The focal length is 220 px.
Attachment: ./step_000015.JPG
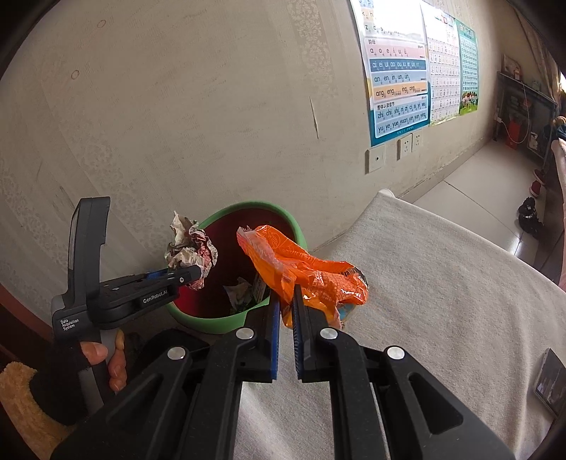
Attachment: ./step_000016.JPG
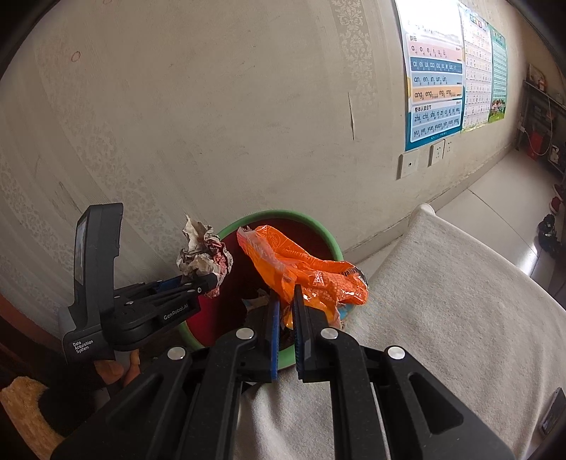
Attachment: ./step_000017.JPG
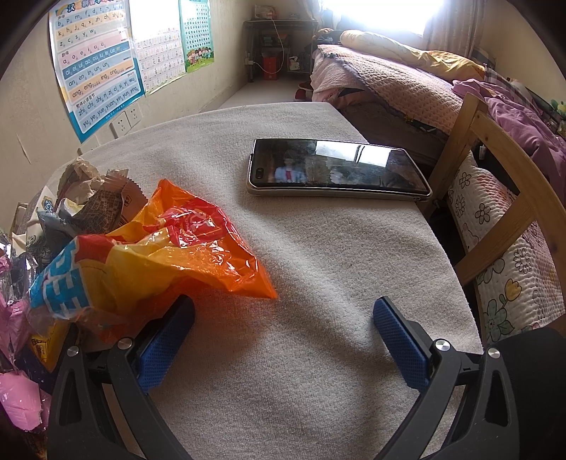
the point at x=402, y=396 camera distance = 7.9 cm.
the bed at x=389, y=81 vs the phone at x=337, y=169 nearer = The phone.
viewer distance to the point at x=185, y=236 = 10.1 cm.
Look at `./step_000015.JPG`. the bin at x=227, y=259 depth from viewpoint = 46.4 cm.
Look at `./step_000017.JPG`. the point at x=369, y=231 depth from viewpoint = 14.1 cm.
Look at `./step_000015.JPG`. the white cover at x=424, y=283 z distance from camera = 24.8 cm.
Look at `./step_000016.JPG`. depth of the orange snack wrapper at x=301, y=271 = 13.1 cm.
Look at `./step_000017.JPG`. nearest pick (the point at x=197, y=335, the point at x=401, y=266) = The point at x=197, y=335.
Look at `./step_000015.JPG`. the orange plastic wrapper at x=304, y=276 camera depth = 12.6 cm.
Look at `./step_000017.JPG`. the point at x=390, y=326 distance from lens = 8.8 cm.
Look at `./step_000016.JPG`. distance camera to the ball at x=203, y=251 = 25.0 cm.
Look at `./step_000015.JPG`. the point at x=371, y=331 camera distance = 23.2 cm.
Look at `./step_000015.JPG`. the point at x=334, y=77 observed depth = 41.9 cm.
